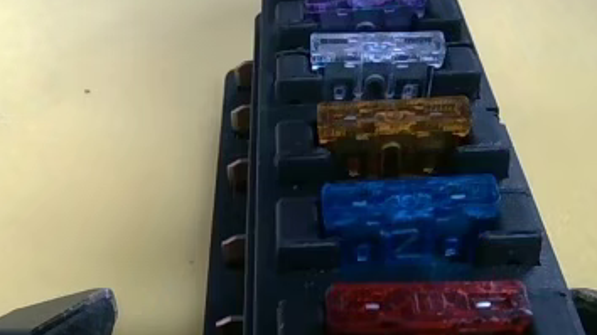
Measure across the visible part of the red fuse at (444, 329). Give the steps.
True size ≈ 2.2 cm
Opposite edges: (328, 331), (530, 328)
Apparent size = √((530 − 328)² + (331 − 328)²) = 202 px
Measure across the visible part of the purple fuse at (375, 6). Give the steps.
True size ≈ 2.1 cm
Opposite edges: (308, 12), (425, 2)
Apparent size = √((425 − 308)² + (12 − 2)²) = 117 px
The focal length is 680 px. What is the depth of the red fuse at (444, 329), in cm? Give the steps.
Distance from the camera = focal length × true size / apparent size = 680 × 2.2 / 202 = 7.4 cm
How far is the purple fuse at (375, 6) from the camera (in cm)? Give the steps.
Distance from the camera = focal length × true size / apparent size = 680 × 2.1 / 117 = 12.2 cm
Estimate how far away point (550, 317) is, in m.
0.076
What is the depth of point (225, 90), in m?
0.144
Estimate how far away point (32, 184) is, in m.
0.136
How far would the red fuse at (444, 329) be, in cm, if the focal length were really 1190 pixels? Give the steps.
Distance from the camera = focal length × true size / apparent size = 1190 × 2.2 / 202 = 13.0 cm
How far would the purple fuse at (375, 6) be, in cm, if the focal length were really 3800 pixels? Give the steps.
Distance from the camera = focal length × true size / apparent size = 3800 × 2.1 / 117 = 68.2 cm
